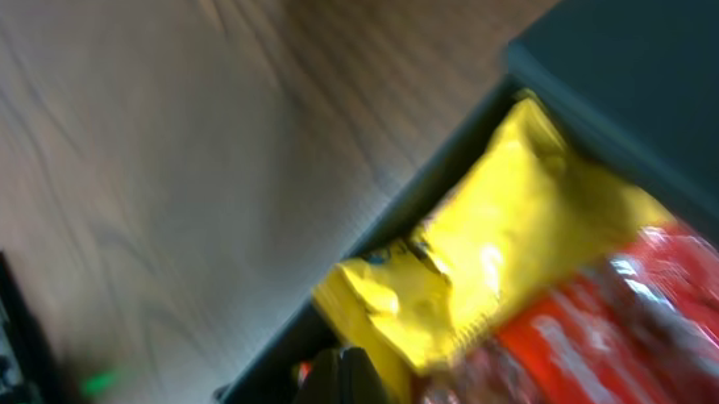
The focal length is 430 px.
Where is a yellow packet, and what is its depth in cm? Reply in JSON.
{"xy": [540, 211], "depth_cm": 12.7}
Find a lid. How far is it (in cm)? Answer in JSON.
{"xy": [636, 61], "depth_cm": 11.4}
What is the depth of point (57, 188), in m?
0.429
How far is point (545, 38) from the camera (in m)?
0.123
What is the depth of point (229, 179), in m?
0.298
